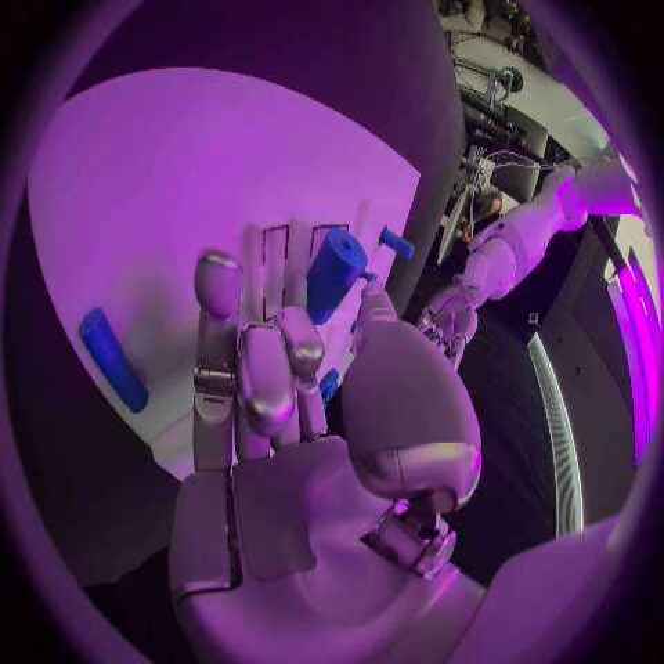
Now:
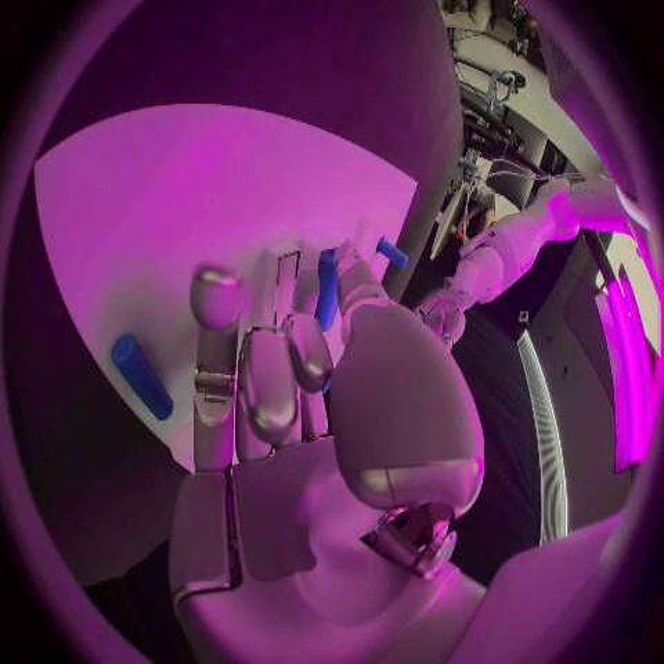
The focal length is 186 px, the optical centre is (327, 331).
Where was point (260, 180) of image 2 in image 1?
[244, 146]
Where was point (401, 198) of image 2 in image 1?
[405, 188]
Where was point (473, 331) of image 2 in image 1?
[484, 334]
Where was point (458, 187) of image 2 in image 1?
[462, 190]
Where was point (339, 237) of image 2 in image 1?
[336, 217]
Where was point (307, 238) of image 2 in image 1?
[301, 217]
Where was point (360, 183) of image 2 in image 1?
[358, 163]
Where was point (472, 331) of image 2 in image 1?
[483, 334]
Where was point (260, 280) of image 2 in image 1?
[247, 259]
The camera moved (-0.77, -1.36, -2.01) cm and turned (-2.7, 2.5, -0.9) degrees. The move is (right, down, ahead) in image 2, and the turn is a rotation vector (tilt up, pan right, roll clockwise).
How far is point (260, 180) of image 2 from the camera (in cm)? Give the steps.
Match in image 1: (244, 146)
Lens distortion: too large to triangulate
Estimated depth ≈ 8.8 cm
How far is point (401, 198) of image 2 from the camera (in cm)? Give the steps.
Match in image 1: (405, 188)
Lens distortion: too large to triangulate
Estimated depth ≈ 24.5 cm
